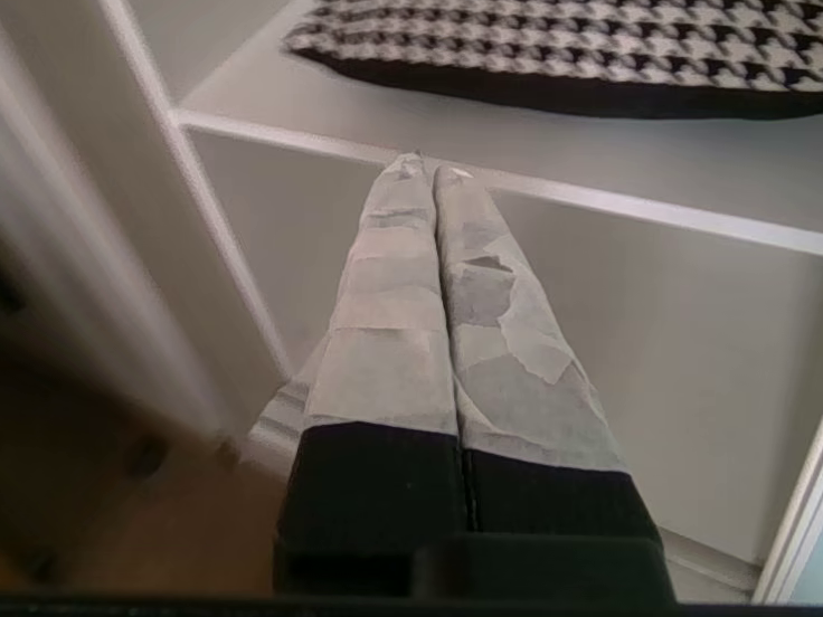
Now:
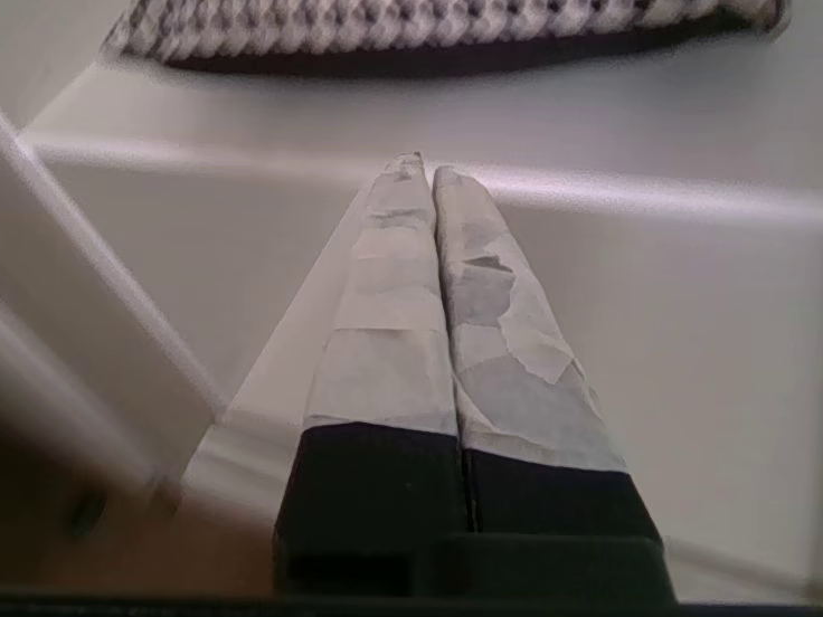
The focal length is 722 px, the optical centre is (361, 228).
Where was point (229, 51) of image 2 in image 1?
[405, 65]
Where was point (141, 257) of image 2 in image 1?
[246, 231]
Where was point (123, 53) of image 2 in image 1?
[300, 52]
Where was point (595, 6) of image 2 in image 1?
[746, 78]
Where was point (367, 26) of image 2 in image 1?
[538, 63]
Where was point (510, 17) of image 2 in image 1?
[669, 75]
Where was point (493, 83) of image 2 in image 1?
[627, 122]
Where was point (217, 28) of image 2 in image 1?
[397, 44]
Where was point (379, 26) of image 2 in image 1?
[549, 64]
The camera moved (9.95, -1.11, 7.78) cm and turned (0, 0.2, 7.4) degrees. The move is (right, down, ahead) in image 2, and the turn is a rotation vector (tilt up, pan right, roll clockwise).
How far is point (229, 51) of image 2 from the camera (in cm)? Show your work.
In image 1: (405, 65)
Lens distortion: small
Without the rotation = (405, 65) rotated by (0, -0.2, -7.4) degrees = (381, 61)
Disparity in x = 381 - 229 = 152 px
Pixels from centre = 381 - 361 = 20 px
Depth = (focal length * move right - pixels from centre * move ahead) / disparity = (722 * 9.95 - 20 * 7.78) / 152 = (7183.9 - 155.6) / 152 = 7028.3 / 152 = 46.2 cm
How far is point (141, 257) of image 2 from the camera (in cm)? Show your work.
In image 1: (246, 231)
Lens distortion: small
Without the rotation = (246, 231) rotated by (0, -0.2, -7.4) degrees = (245, 246)
Disparity in x = 245 - 141 = 104 px
Pixels from centre = 245 - 361 = -116 px
Depth = (focal length * move right - pixels from centre * move ahead) / disparity = (722 * 9.95 - (-116) * 7.78) / 104 = (7183.9 - (-902.48)) / 104 = 8086.38 / 104 = 77.8 cm
